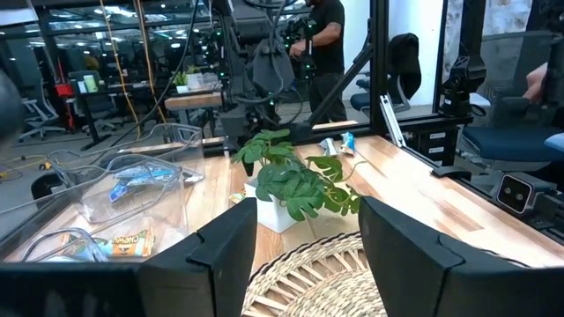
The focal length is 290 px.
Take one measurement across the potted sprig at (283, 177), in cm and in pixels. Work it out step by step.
Actual size ≈ 13.8 cm
Opposite edges: (245, 188), (341, 163)
Size in pixels = √((341 − 245)² + (188 − 163)²) = 99 px
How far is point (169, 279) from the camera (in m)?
0.042
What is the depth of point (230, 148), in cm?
73.0
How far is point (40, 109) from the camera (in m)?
3.697
